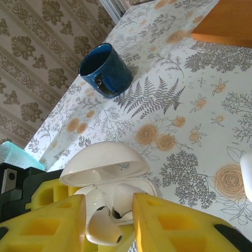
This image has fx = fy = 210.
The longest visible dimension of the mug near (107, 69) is 4.6 in.
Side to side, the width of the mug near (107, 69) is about 3.3 in.
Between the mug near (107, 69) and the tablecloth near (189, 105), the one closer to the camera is the tablecloth.
